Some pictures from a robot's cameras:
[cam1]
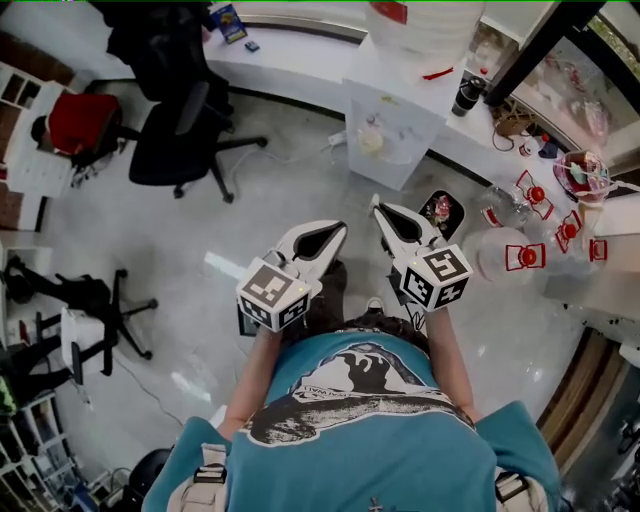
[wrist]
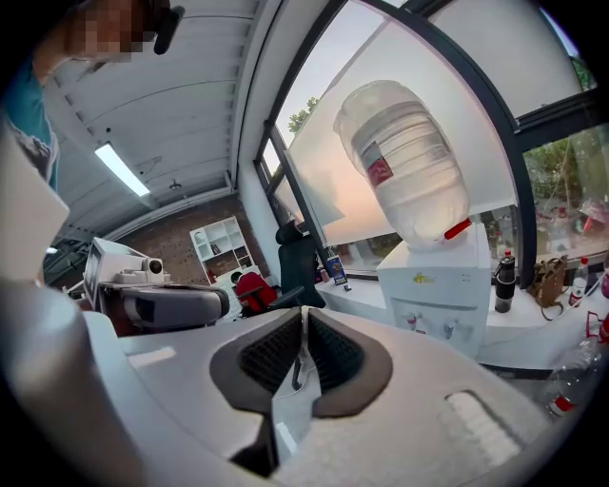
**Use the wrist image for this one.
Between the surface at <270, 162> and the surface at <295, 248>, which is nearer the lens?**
the surface at <295, 248>

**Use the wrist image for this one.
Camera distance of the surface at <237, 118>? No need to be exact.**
1.4 meters

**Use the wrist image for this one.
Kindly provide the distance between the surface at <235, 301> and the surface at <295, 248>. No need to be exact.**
1.9 meters

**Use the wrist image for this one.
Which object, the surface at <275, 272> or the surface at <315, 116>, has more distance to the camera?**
the surface at <275, 272>

